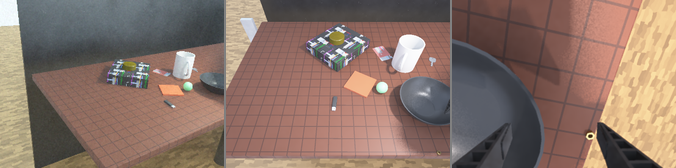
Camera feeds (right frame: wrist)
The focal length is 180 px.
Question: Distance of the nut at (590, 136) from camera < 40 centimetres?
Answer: yes

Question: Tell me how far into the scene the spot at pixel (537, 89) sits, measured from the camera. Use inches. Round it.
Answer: 8 inches

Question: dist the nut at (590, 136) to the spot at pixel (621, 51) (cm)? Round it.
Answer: 11 centimetres

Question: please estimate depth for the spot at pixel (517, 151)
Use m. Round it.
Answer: 0.20 metres

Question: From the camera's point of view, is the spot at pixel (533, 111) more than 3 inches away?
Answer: yes

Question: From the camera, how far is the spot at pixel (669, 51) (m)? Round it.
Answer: 0.91 metres

